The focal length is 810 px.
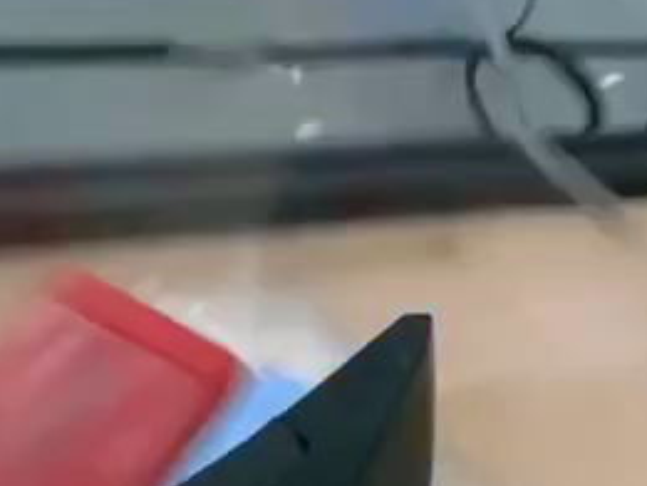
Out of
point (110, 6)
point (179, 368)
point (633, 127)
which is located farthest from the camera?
point (110, 6)

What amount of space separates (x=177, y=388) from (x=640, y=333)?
5.85 inches

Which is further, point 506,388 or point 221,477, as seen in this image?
point 506,388

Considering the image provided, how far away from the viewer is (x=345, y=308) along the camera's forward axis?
0.791ft

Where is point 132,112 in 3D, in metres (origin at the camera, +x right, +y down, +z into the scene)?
(-0.332, -0.235, 1.510)

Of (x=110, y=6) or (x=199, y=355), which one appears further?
(x=110, y=6)

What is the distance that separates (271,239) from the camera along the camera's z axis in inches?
10.06

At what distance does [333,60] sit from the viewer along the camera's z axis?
1.632m

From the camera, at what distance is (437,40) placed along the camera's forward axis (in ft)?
5.571

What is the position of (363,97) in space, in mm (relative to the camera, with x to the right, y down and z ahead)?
(81, -283, 1567)

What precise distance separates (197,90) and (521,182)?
1.349 metres

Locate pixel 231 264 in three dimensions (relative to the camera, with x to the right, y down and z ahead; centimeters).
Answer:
(-2.6, 0.6, 24.8)

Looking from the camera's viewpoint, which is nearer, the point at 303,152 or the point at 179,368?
the point at 179,368

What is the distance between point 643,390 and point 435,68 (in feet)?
4.821

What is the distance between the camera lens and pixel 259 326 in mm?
235

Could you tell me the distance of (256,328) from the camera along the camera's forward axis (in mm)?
235

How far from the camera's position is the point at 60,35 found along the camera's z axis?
1.619 metres

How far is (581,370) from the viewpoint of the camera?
0.232 metres

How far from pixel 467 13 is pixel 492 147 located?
161.1cm

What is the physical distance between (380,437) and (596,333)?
0.185 metres

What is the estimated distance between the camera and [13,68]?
1.552 meters

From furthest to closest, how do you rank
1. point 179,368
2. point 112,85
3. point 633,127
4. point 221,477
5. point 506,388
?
point 112,85 > point 633,127 > point 506,388 > point 179,368 > point 221,477

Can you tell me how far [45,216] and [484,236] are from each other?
13.1 centimetres
